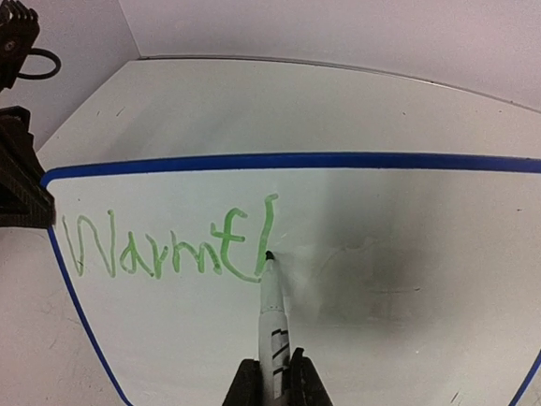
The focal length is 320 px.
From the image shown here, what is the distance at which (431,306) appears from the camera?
5.19 inches

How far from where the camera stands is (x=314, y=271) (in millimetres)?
136

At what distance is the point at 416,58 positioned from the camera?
48.1 cm

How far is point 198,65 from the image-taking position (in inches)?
24.19

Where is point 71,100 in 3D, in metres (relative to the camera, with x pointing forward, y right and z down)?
(0.620, -0.455, -0.237)

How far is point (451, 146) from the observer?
1.233 ft

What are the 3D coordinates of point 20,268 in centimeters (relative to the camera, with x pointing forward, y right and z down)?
(36.6, -36.5, 9.3)

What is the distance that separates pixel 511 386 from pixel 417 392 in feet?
0.220

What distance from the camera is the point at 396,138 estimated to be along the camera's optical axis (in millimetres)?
398

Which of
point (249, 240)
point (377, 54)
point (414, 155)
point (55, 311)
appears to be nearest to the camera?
point (414, 155)

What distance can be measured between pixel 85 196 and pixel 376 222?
13.9 centimetres

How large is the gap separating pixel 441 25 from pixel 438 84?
0.103 metres

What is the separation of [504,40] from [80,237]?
586 millimetres

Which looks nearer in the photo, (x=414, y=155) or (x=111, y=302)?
(x=414, y=155)

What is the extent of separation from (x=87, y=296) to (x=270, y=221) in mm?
134

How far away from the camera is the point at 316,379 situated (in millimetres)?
76

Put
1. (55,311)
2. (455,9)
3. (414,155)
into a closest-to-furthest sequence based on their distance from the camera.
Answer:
1. (414,155)
2. (55,311)
3. (455,9)

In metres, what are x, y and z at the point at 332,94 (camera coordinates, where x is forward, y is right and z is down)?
(0.478, 0.096, -0.170)

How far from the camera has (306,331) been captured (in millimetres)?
150

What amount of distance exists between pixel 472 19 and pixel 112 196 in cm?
53.2

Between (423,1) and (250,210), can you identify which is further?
(423,1)

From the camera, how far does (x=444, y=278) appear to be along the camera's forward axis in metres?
0.126

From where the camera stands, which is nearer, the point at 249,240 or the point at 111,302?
the point at 249,240
